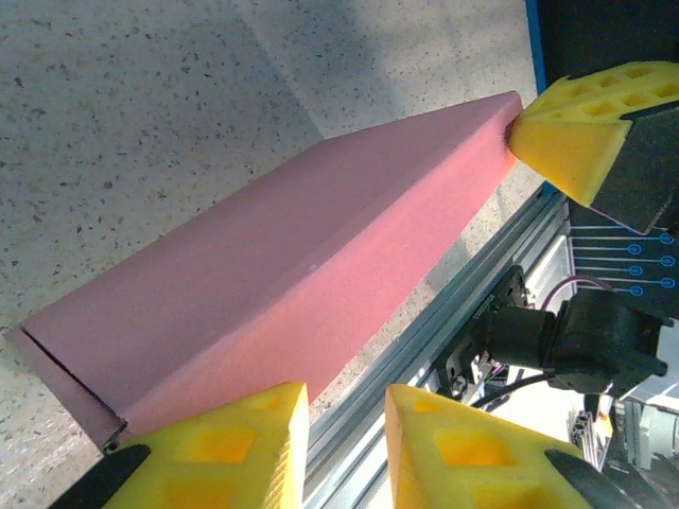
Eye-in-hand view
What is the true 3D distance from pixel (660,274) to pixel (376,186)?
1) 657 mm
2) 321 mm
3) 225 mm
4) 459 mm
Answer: 1
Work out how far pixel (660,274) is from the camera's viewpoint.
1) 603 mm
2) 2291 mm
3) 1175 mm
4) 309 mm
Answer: 1
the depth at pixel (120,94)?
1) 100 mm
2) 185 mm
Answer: 2
